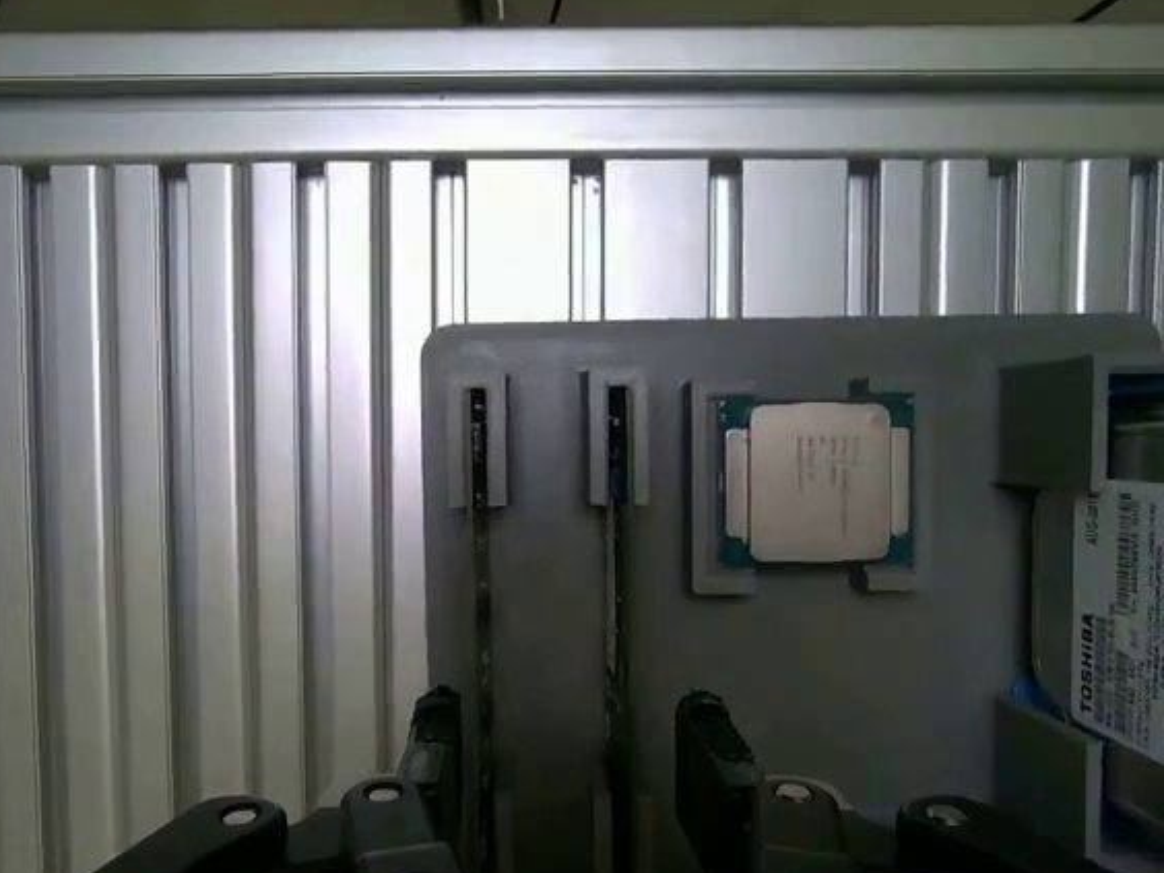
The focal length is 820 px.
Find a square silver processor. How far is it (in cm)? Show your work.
Pixel: (822, 457)
Edge pixels: (820, 403), (820, 562)
Span in the image = 562 - 403 = 159 px
Real span ≈ 4.2 cm
Depth = focal length · real span / span in the image = 820 · 4.2 / 159 = 21.7 cm
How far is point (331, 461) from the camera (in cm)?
23.3
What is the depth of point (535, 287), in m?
0.231
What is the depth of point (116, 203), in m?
0.230
